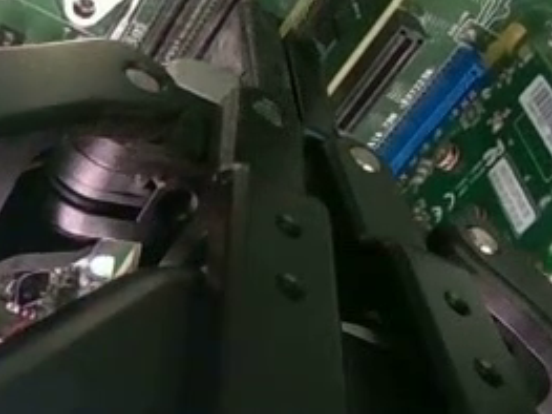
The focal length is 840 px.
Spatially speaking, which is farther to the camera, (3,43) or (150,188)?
(3,43)

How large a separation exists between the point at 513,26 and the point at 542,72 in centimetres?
2.3

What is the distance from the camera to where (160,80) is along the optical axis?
0.12 meters

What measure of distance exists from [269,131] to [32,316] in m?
0.14

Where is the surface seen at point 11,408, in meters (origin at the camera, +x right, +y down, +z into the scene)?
(-0.021, 0.016, 0.067)

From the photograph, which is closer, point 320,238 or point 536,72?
point 320,238

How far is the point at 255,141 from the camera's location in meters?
0.12

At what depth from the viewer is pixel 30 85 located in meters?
0.10

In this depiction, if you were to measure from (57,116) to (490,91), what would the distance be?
4.68 inches

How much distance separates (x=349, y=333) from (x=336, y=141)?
0.147ft

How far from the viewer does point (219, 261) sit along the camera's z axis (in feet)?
0.29

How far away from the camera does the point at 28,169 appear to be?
0.361 ft

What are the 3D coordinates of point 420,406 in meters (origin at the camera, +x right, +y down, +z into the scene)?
(0.014, 0.020, 0.089)

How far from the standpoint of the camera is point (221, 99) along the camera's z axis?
5.23 inches

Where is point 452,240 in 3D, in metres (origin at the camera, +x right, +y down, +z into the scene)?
(0.025, 0.005, 0.125)

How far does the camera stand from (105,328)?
0.261ft

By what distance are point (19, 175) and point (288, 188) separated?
0.118ft

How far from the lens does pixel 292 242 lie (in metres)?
0.10

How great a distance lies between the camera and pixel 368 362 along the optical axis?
96 mm
